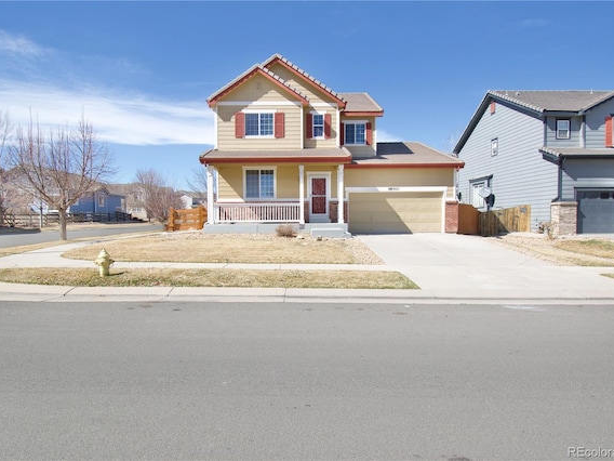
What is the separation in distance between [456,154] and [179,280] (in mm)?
31394

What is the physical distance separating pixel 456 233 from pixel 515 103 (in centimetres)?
973

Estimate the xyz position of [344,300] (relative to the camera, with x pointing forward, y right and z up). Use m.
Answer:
(8.02, 0.75, -1.43)

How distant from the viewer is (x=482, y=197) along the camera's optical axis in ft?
96.8

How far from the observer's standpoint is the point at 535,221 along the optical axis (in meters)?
23.6

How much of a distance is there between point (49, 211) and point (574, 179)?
57.0 metres

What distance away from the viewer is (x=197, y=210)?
959 inches

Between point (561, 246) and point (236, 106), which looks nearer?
point (561, 246)

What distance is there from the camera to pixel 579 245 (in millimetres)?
18030

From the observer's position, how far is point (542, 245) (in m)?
18.6

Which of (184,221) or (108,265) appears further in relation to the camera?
(184,221)

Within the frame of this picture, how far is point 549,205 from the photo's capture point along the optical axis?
2251 cm

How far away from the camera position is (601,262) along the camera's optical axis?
12.9 m

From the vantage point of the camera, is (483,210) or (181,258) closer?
(181,258)

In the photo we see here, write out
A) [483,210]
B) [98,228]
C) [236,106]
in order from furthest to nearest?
[98,228], [483,210], [236,106]

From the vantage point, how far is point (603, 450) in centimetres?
316

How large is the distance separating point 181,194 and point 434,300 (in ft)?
236

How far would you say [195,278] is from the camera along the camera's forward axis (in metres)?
9.35

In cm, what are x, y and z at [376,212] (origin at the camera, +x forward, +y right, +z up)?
(2209, 389, 100)

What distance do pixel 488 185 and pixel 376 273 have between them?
22419 millimetres

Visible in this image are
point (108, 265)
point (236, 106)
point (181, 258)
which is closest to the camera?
point (108, 265)

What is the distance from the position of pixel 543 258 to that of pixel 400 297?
316 inches

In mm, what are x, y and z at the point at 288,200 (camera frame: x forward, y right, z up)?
(21054, -1039, 1603)
